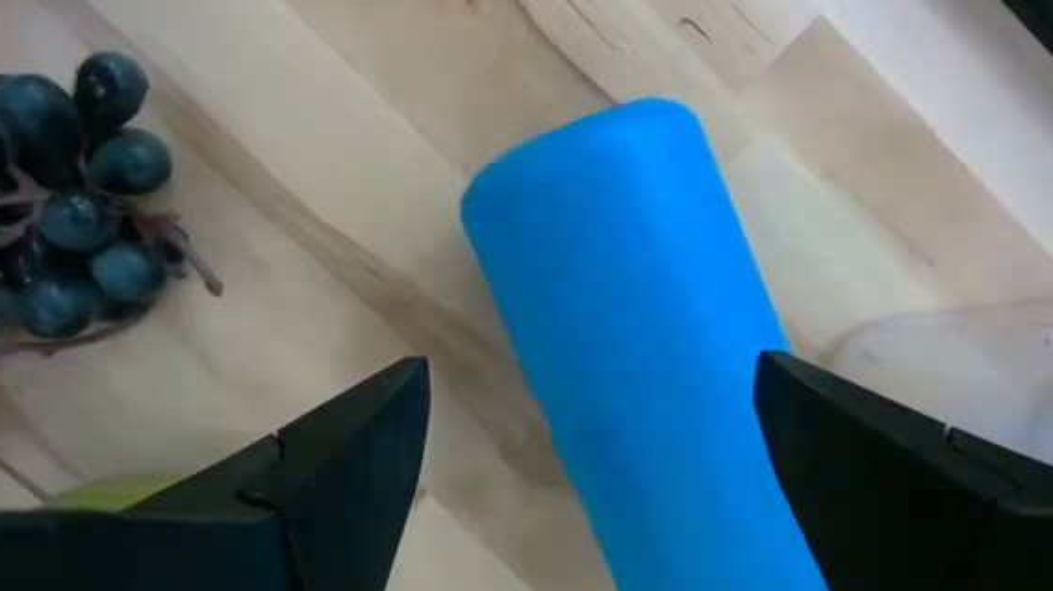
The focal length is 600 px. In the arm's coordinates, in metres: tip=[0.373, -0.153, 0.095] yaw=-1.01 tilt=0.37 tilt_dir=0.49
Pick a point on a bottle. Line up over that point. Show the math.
Bottle: pixel (636, 347)
Where the gripper would land: (587, 359)
Gap right in the picture: about 0.013 m
Gap up in the picture: about 0.004 m
Picture right, in the arm's axes = (cos(yaw), sin(yaw)) = (cos(-1.01), sin(-1.01)) = (0.532, -0.847)
Picture up, in the arm's axes = (-sin(yaw), cos(yaw)) = (0.847, 0.532)
Move = gap right * picture right + gap up * picture up = 0.013 * (0.532, -0.847) + 0.004 * (0.847, 0.532) = (0.010, -0.009) m
New position = tip + move = (0.373, -0.153) + (0.010, -0.009) = (0.383, -0.162) m
Length of the move = sqrt(0.010^2 + (-0.009)^2) = 0.013 m
Lined up before moving (within 0.02 m)? 0.013 < 0.02, so yes
